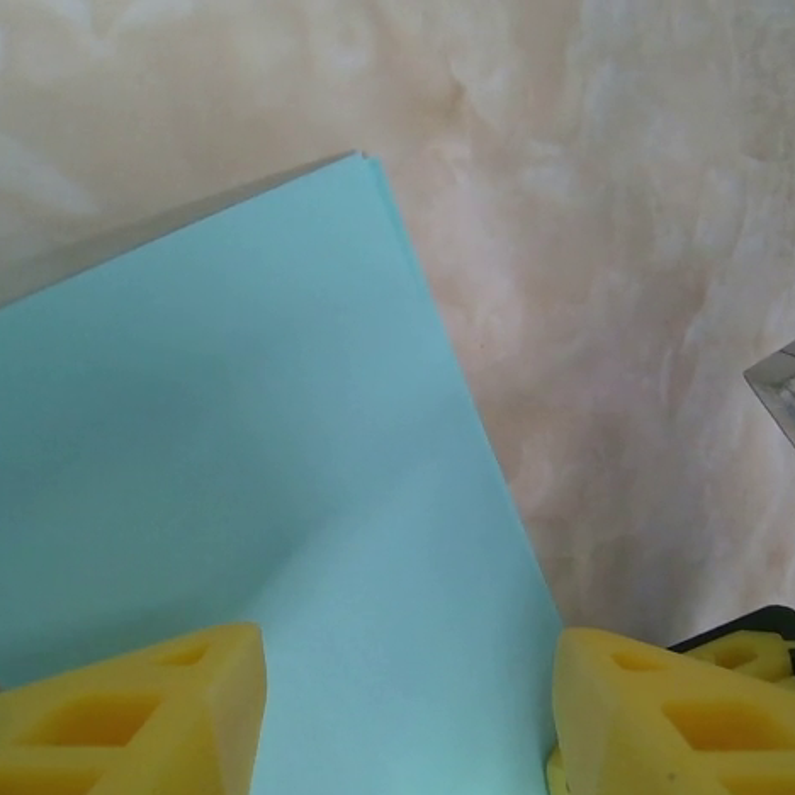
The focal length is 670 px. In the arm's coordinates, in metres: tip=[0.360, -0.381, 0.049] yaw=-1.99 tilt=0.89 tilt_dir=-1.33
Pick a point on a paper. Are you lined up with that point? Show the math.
Paper: at (213, 442)
Where the gripper would land if lowered vertically: (292, 617)
Error right in the image ≈ -0.015 m
Error up in the image ≈ 0.031 m
Image right, in the arm's axes = (cos(yaw), sin(yaw)) = (cos(-1.99), sin(-1.99)) = (-0.407, -0.913)
Image up, in the arm's axes = (-sin(yaw), cos(yaw)) = (0.913, -0.407)
Move = error right · image right + error up · image up = -0.015 · (-0.407, -0.913) + 0.031 · (0.913, -0.407) = (0.034, 0.001) m
Goal = tip + move = (0.360, -0.381) + (0.034, 0.001) = (0.394, -0.380) m
Length of the move = √(0.034² + 0.001²) = 0.034 m
Lined up (within 0.02 m)? 0.034 ≥ 0.02, so no
